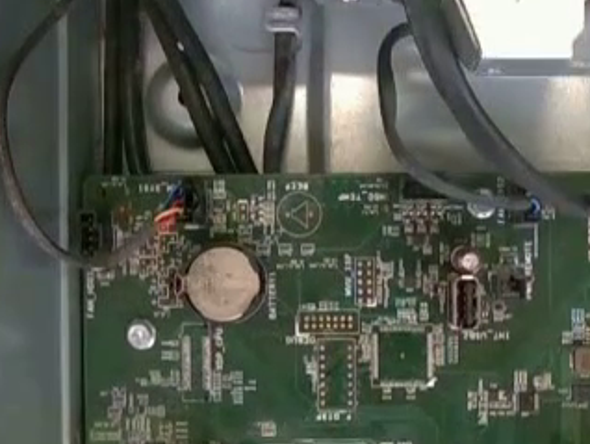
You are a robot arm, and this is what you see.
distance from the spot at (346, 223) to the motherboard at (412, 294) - 1.1 in
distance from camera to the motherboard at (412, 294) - 7.9 in
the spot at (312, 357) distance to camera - 8.0 in
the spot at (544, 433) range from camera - 7.7 in
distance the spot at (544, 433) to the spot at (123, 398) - 4.6 in
